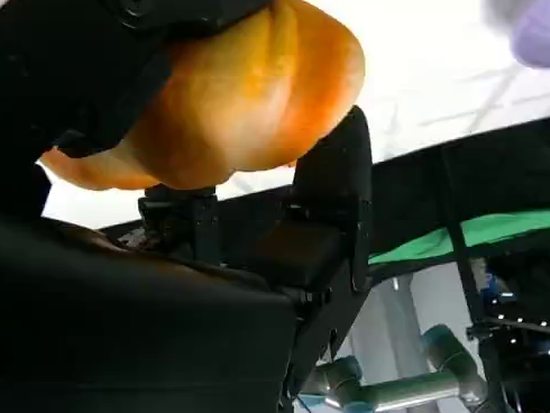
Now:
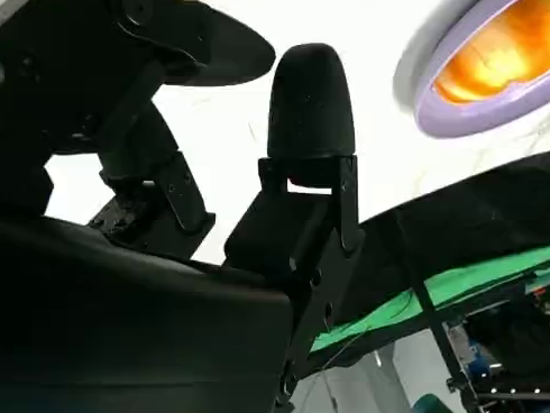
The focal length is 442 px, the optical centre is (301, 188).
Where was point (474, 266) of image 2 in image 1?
[519, 214]
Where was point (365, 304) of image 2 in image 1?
[393, 238]
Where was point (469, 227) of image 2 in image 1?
[524, 170]
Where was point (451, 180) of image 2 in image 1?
[521, 119]
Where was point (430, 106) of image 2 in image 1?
[540, 23]
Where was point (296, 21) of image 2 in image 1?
out of view
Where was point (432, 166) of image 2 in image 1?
[507, 102]
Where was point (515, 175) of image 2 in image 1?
out of view
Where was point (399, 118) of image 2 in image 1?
[485, 36]
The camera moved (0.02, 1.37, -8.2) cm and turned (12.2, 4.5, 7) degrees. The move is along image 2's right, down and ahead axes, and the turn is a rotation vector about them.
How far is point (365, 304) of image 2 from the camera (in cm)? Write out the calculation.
Match in image 1: (393, 238)
Lens distortion: small
Without the rotation = (393, 238) rotated by (-12.2, -4.5, -7) degrees = (372, 325)
Parallax in y = 325 - 304 = 21 px
Pixels from centre = 325 - 188 = 137 px
Depth = (focal length · move down - pixels from centre · move ahead) / parallax = (442 · 1.37 - 137 · (-8.2)) / 21 = (605.54 - (-1123.4)) / 21 = 1728.94 / 21 = 82.3 cm
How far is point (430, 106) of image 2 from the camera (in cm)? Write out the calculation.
Match in image 1: (540, 23)
Lens distortion: small
Without the rotation = (540, 23) rotated by (-12.2, -4.5, -7) degrees = (471, 105)
Parallax in x = 471 - 430 = 41 px
Pixels from centre = 471 - 301 = 170 px
Depth = (focal length · move right - pixels from centre · move ahead) / parallax = (442 · 0.02 - 170 · (-8.2)) / 41 = (8.84 - (-1394)) / 41 = 1402.84 / 41 = 34.2 cm
